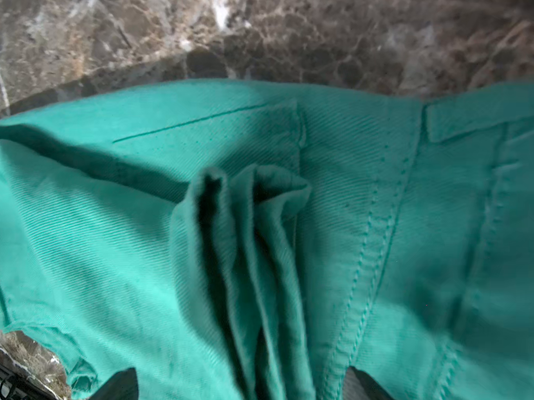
Relative to the jaws and in their own frame, the teal cloth near (367, 199) is 2.1in right, 1.9in up and 1.7in forward.
